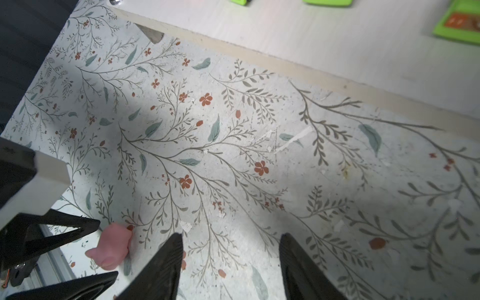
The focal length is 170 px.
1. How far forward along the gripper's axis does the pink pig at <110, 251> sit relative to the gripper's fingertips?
5.4 centimetres
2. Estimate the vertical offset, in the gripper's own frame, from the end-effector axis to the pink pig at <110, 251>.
8.9 centimetres down
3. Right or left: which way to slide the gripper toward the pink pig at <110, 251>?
left
